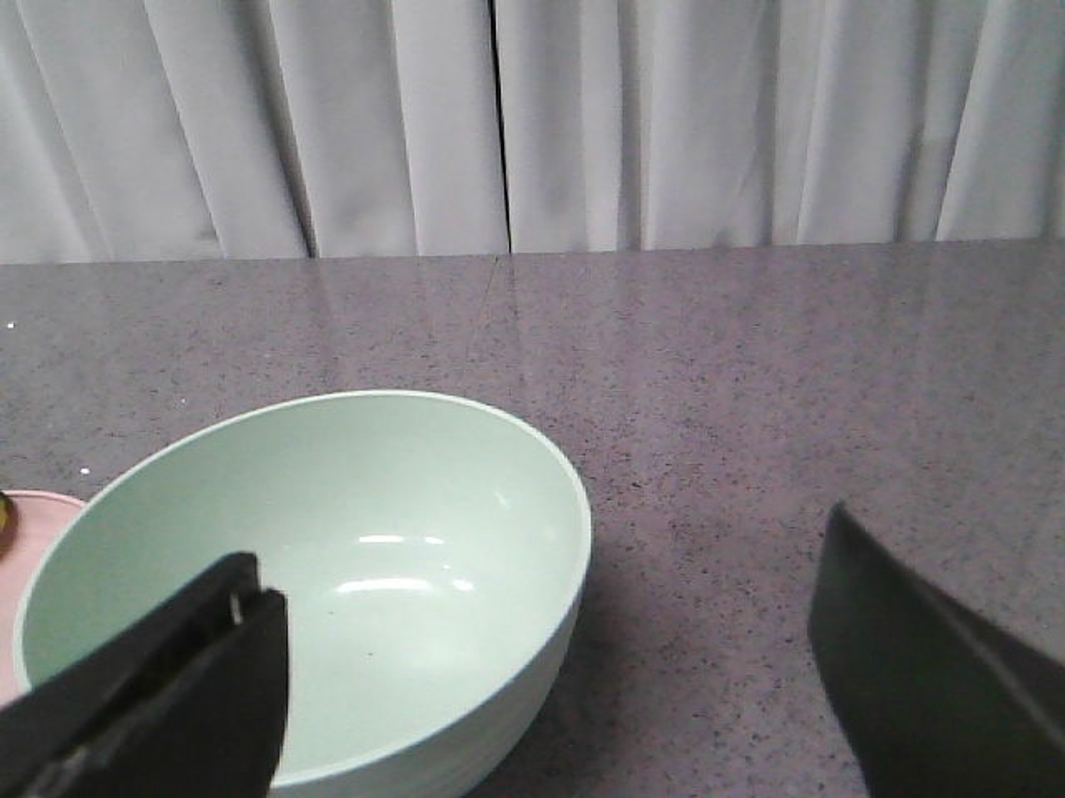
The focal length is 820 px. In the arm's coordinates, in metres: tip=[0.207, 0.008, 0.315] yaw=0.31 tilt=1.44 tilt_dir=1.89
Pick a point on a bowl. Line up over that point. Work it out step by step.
Bowl: pixel (420, 524)
Spot straight below the gripper: below the image
Offset right in the image ≈ -0.071 m
Offset up in the image ≈ 0.228 m
Image right, in the arm's axes = (cos(yaw), sin(yaw)) = (cos(0.31), sin(0.31)) = (0.952, 0.305)
Image up, in the arm's axes = (-sin(yaw), cos(yaw)) = (-0.305, 0.952)
Move = offset right × image right + offset up × image up = -0.071 × (0.952, 0.305) + 0.228 × (-0.305, 0.952) = (-0.137, 0.195) m
Goal = tip + move = (0.207, 0.008) + (-0.137, 0.195) = (0.070, 0.203) m
Distance to move = √((-0.137)² + 0.195²) = 0.238 m
Lined up to begin with (within 0.02 m)? 0.238 ≥ 0.02, so no
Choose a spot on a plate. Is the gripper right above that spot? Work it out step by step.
Plate: pixel (42, 514)
Spot straight below the gripper: below the image
Offset right in the image ≈ -0.282 m
Offset up in the image ≈ 0.270 m
Image right, in the arm's axes = (cos(yaw), sin(yaw)) = (cos(0.31), sin(0.31)) = (0.952, 0.305)
Image up, in the arm's axes = (-sin(yaw), cos(yaw)) = (-0.305, 0.952)
Move = offset right × image right + offset up × image up = -0.282 × (0.952, 0.305) + 0.270 × (-0.305, 0.952) = (-0.351, 0.171) m
Goal = tip + move = (0.207, 0.008) + (-0.351, 0.171) = (-0.144, 0.179) m
Distance to move = √((-0.351)² + 0.171²) = 0.390 m
Lined up (within 0.02 m)? 0.390 ≥ 0.02, so no
